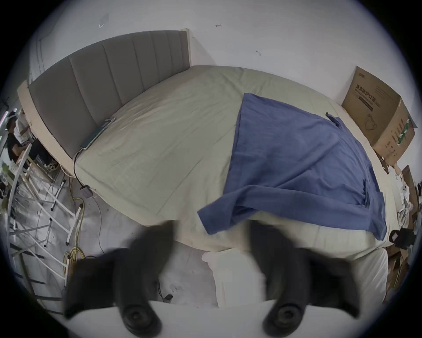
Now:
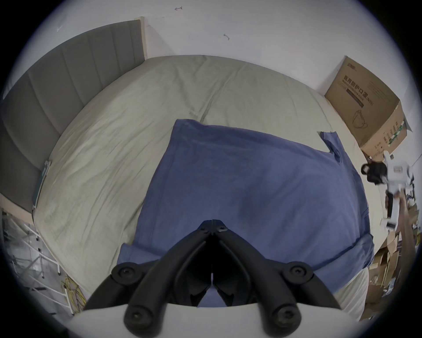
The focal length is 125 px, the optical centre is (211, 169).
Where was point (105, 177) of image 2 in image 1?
[190, 122]
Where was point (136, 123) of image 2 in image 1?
[208, 100]
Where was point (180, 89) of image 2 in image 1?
[233, 87]
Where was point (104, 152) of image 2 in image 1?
[185, 111]
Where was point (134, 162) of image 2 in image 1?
[214, 117]
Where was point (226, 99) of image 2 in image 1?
[266, 96]
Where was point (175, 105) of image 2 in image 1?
[234, 95]
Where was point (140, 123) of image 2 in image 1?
[211, 100]
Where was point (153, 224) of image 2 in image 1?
[234, 143]
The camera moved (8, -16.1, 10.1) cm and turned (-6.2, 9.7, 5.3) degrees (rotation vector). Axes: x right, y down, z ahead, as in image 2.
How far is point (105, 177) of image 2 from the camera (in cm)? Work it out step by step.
Same point in image 1: (190, 122)
Lens distortion: too large to triangulate
Depth by eye ≈ 17.8 cm
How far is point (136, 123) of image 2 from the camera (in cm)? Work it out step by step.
Same point in image 1: (208, 100)
Lens distortion: too large to triangulate
Depth by eye ≈ 24.7 cm
